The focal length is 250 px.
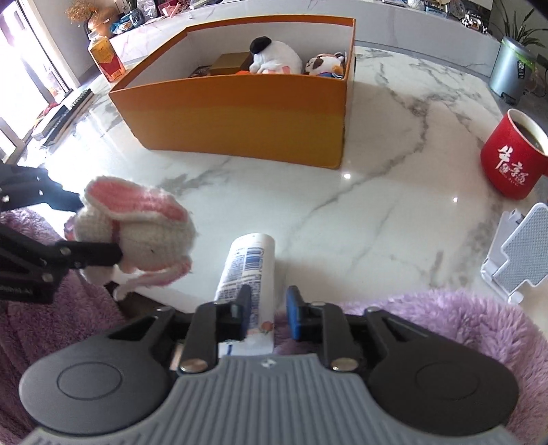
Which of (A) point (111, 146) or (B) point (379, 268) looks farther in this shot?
(A) point (111, 146)

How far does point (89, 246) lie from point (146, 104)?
20.6 cm

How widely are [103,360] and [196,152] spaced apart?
31.2 cm

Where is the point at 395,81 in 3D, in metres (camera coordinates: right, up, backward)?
(0.217, 0.261, -0.353)

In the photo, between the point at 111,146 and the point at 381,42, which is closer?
the point at 111,146

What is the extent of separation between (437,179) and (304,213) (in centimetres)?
17.0

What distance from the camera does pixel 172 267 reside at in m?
0.159

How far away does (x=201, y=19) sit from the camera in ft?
4.319

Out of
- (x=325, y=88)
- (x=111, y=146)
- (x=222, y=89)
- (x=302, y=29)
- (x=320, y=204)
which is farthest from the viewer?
(x=111, y=146)

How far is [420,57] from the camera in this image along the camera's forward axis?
1.104m

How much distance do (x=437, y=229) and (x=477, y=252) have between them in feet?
0.187

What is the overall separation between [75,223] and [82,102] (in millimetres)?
657

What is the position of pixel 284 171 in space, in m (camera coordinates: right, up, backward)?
(0.016, 0.068, -0.287)

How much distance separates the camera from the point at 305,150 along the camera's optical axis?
0.263 meters

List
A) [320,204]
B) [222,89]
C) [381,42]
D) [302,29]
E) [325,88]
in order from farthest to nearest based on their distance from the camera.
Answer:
[381,42]
[302,29]
[320,204]
[222,89]
[325,88]

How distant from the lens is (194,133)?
0.943ft

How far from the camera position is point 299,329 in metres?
0.086

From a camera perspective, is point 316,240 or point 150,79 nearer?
point 316,240

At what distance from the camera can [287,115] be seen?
227 mm

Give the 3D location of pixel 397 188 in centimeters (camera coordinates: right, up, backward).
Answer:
(14.1, 4.8, -25.7)

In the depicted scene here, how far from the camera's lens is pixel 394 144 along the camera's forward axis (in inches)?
11.27

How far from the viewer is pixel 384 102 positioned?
1.074ft

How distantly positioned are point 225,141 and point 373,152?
0.178m
